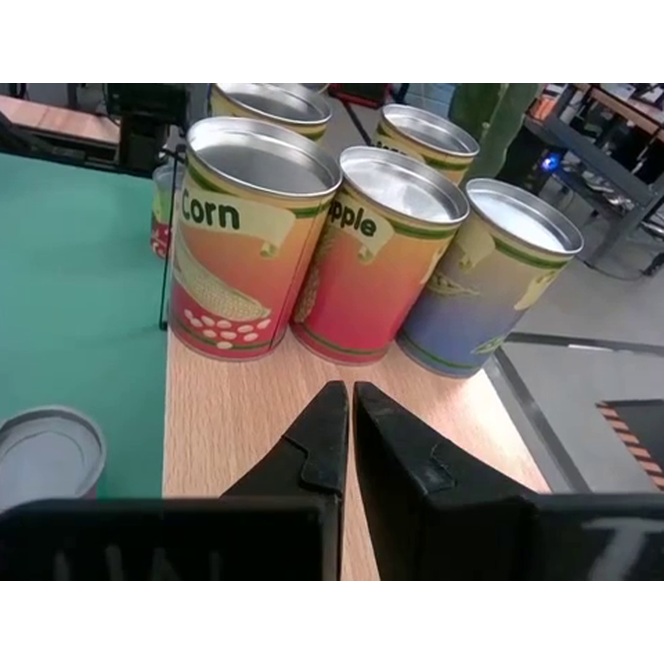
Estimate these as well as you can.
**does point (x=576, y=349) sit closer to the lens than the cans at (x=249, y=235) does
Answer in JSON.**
{"answer": false}

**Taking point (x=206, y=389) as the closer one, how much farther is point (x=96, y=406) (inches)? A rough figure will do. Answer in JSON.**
{"answer_in": 5}

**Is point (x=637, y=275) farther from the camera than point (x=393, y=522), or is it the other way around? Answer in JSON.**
{"answer": "point (x=637, y=275)"}

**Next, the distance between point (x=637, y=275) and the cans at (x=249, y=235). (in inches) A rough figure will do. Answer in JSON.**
{"answer_in": 145}

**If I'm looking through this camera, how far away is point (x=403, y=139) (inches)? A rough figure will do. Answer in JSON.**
{"answer_in": 11}

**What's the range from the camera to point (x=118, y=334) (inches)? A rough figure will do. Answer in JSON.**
{"answer_in": 16}

